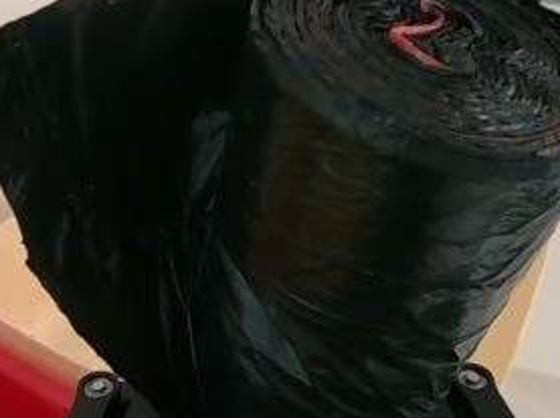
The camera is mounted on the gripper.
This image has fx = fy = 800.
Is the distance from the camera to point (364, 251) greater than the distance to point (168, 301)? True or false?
false
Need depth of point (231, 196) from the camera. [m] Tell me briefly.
Approximately 0.090 m.
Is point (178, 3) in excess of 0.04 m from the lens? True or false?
true
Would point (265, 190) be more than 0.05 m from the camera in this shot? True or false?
true
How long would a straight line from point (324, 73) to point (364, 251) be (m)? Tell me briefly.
approx 0.018 m
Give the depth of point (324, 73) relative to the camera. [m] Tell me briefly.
About 0.079 m.
